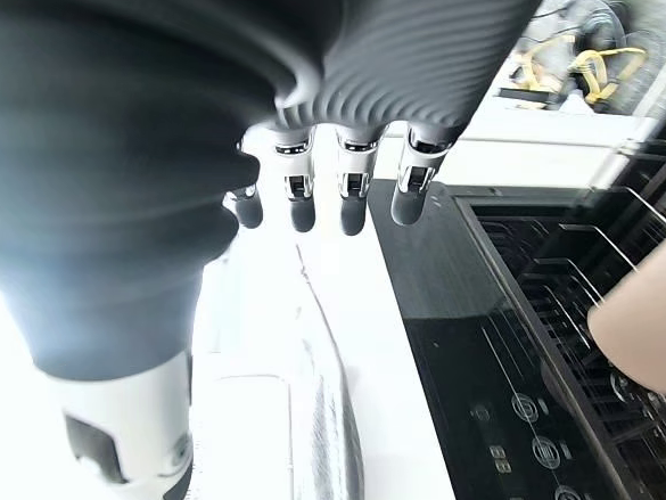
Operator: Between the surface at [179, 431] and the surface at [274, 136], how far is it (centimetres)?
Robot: 10.0 centimetres
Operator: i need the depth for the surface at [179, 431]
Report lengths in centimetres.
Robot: 6.7 centimetres
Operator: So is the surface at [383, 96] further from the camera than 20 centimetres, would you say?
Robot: no
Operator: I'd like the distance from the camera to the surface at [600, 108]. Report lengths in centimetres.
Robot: 89.6 centimetres
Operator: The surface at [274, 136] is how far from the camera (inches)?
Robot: 5.2 inches
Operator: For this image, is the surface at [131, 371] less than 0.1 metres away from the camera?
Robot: yes
